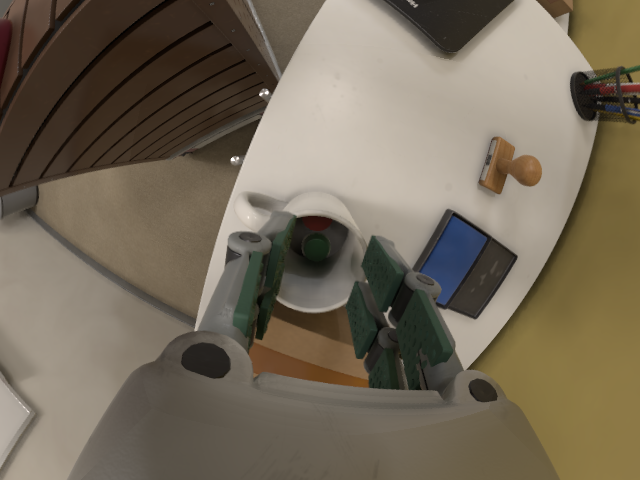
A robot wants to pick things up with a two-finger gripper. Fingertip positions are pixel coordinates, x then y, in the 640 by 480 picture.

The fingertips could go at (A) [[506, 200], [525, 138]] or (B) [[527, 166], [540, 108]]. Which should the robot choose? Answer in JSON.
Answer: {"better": "A", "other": "finger_hits_object"}

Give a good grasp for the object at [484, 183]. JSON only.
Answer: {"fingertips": [[508, 196], [523, 141]]}

